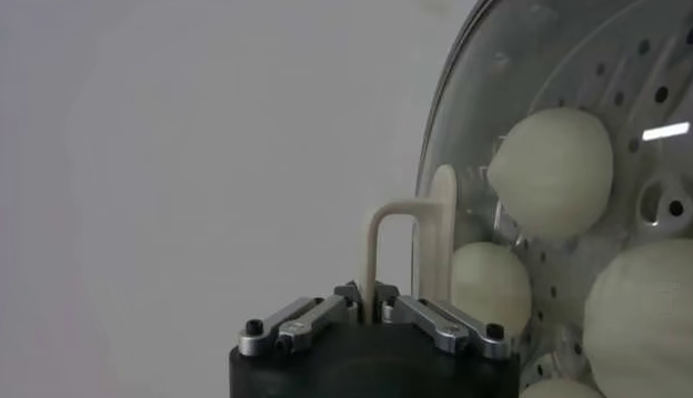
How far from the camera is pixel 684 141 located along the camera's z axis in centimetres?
16.0

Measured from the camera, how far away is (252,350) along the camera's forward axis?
144 millimetres

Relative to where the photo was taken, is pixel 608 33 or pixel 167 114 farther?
pixel 167 114

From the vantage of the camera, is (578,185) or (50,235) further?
(50,235)

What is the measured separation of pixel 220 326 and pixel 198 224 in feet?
0.480

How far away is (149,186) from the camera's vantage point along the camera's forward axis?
52.0 centimetres

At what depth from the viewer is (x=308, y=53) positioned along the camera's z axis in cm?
52.0

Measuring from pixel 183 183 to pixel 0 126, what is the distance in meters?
0.270

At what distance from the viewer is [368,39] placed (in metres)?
0.519

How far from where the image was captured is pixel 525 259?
263 millimetres

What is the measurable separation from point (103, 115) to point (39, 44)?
0.136 meters

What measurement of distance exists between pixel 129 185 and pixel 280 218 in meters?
0.220

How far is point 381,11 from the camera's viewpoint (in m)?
0.518

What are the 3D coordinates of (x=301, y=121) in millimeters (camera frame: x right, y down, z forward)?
(-64, -111, 523)

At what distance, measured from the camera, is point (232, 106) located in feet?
1.713

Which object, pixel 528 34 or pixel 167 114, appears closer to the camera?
pixel 528 34

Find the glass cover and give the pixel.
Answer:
(439,138)

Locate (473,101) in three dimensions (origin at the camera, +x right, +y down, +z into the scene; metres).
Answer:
(0.089, -0.068, 0.254)
